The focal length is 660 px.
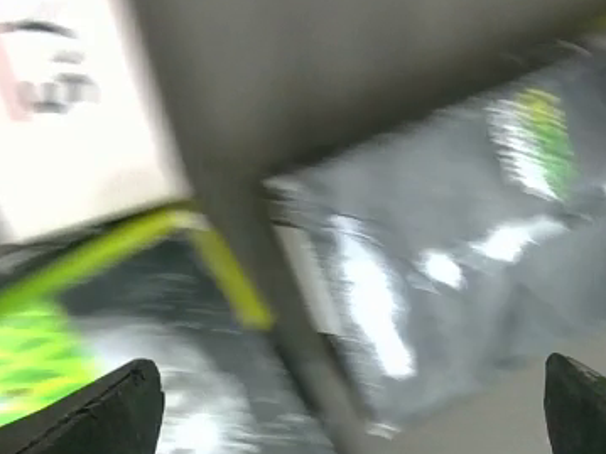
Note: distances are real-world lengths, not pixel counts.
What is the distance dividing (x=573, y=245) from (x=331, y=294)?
8.9 centimetres

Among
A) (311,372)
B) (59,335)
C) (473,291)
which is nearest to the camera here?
(59,335)

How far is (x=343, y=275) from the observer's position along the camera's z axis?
216 mm

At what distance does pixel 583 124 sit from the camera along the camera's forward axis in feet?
0.73

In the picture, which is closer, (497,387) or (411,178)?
(411,178)

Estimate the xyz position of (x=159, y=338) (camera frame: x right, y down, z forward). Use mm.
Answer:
(-45, 35, 207)

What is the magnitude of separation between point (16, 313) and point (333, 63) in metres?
0.14

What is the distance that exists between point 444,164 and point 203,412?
113 millimetres

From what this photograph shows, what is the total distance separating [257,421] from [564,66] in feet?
0.51

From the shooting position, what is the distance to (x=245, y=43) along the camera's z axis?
0.25 metres

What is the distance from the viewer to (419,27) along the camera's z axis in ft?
0.85

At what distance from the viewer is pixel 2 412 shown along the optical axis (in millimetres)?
203

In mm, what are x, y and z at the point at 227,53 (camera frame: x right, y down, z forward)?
(-27, -62, 248)

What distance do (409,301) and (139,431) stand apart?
0.372 feet

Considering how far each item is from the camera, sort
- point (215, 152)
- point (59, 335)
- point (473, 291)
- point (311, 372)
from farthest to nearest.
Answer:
point (311, 372) → point (215, 152) → point (473, 291) → point (59, 335)

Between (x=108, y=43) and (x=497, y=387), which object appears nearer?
(x=108, y=43)

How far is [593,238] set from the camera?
0.23 m

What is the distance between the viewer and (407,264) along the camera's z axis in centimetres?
21.9

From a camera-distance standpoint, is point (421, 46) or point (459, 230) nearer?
point (459, 230)

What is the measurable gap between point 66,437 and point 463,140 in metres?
0.16

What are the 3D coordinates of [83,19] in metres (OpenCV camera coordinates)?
(-0.065, -0.062, 0.208)

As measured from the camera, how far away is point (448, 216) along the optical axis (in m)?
0.22

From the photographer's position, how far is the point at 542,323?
233 mm
